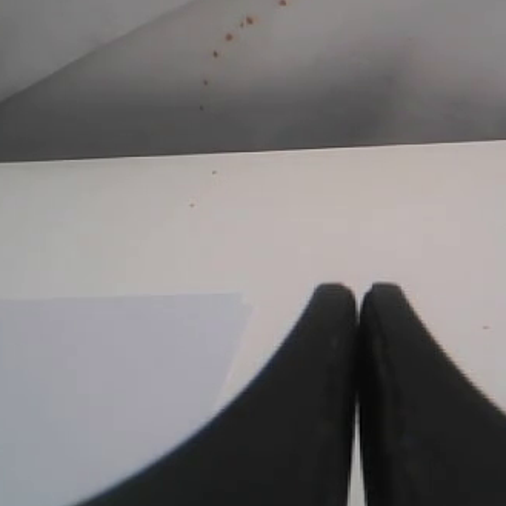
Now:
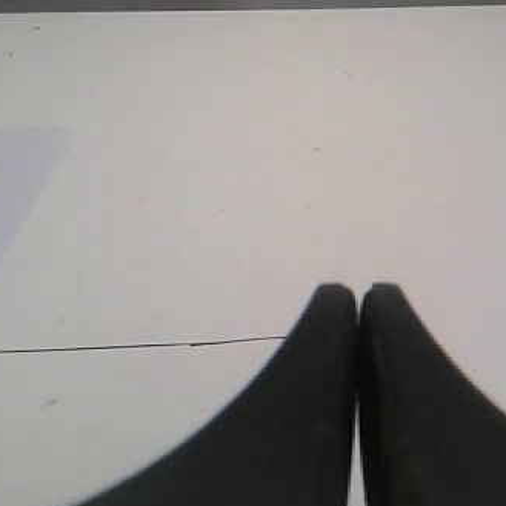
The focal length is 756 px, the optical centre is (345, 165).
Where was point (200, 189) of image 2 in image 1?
hidden
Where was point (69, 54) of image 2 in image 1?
[243, 203]
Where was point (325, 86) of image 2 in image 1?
[491, 244]
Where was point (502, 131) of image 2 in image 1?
out of view
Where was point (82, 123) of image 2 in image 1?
[258, 289]
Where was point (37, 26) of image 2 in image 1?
[213, 169]
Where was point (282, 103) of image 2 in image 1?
[448, 266]
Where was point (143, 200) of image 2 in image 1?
hidden
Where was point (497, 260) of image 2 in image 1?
out of view
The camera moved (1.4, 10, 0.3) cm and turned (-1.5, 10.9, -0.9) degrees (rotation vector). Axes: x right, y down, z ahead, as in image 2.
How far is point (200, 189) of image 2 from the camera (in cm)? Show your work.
In image 1: hidden, so can't triangulate
Depth by eye ≈ 44.6 cm
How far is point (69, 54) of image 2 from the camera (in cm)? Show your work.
In image 1: (243, 203)
Lens distortion: small
Without the rotation = (243, 203) rotated by (1.5, -10.9, 0.9) degrees = (91, 182)
Parallax in y = 182 - 54 = 128 px
Pixels from centre = 182 - 165 = 17 px
Depth = (focal length · move down - pixels from centre · move ahead) / parallax = (756 · 10 - 17 · 0.3) / 128 = (7560 - 5.1) / 128 = 7554.9 / 128 = 59.0 cm
